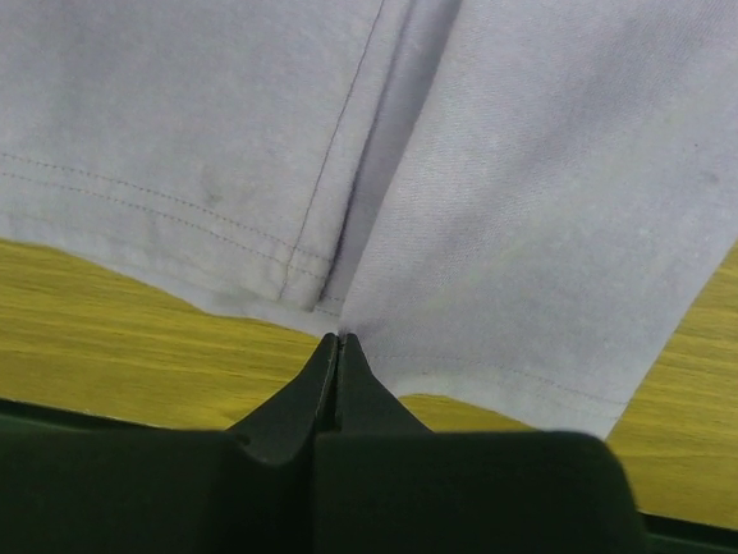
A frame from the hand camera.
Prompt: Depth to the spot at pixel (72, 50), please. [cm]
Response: 14.6cm from the camera.

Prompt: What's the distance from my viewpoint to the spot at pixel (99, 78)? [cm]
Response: Looks like 14.9cm.

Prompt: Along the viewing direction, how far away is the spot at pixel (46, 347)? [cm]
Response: The spot at pixel (46, 347) sits about 20.0cm away.

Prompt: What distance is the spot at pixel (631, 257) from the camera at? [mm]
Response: Depth: 163mm.

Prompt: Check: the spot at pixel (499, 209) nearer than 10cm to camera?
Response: Nope

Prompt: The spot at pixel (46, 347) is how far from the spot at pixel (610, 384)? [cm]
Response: Roughly 22.1cm.

